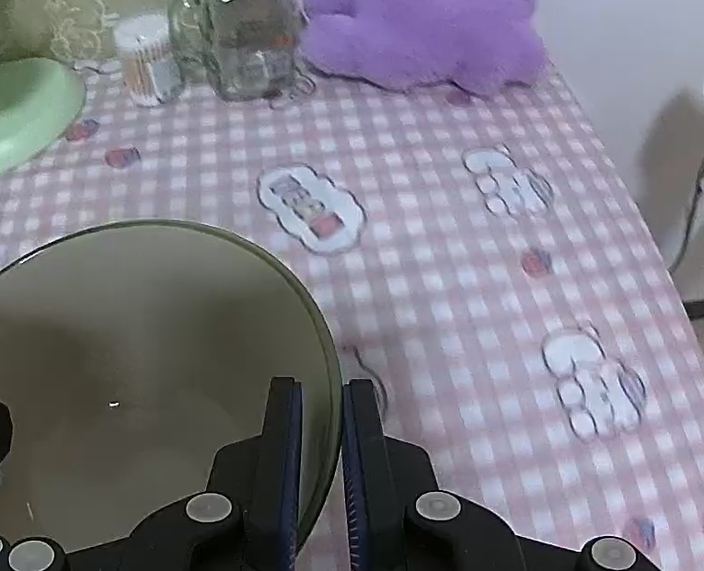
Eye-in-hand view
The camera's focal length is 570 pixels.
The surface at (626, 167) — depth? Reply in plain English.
Somewhere near 75.1 centimeters.
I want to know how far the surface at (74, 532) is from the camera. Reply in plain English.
Its depth is about 14.4 centimeters.
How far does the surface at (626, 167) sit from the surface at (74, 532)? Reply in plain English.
Roughly 81.5 centimeters.
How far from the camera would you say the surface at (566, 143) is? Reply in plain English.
Around 46.2 centimeters.
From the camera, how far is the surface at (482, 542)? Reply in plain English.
Roughly 7.2 centimeters.
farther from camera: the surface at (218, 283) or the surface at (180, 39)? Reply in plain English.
The farther one is the surface at (180, 39).
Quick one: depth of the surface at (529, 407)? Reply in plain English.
Roughly 32.1 centimeters.
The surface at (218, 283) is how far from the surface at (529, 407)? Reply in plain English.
They're about 23.5 centimeters apart.
